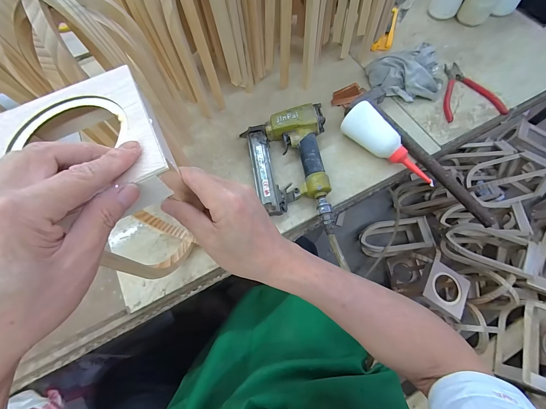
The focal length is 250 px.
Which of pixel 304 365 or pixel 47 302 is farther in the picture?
pixel 304 365

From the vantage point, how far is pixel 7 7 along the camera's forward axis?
24.9 centimetres

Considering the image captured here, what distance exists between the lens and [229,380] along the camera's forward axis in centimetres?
44.4

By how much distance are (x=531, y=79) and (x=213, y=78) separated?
639 mm

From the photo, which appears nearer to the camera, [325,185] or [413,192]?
[325,185]

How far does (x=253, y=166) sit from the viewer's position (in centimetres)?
45.0

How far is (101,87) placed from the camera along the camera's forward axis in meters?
0.21

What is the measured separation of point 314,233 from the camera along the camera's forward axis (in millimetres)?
1112

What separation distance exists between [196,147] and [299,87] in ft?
0.83

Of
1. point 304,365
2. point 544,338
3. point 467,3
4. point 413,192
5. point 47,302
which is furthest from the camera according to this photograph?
point 413,192

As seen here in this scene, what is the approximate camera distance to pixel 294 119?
0.45 meters

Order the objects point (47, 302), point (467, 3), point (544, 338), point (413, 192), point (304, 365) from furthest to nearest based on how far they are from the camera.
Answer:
1. point (413, 192)
2. point (544, 338)
3. point (467, 3)
4. point (304, 365)
5. point (47, 302)

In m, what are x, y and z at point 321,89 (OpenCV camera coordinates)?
(0.104, -0.244, 0.541)

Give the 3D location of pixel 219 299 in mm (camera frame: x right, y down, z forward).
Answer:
(-199, 350, 945)

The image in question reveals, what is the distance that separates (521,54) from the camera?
21.64 inches

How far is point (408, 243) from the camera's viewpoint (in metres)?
1.10

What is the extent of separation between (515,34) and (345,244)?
0.80 metres

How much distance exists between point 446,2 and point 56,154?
0.79 meters

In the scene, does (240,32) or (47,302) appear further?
(240,32)

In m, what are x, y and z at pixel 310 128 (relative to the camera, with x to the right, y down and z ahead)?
(0.066, -0.136, 0.455)

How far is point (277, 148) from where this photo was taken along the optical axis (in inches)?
18.95

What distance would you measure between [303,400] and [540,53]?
2.696 feet

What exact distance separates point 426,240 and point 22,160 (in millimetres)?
1108
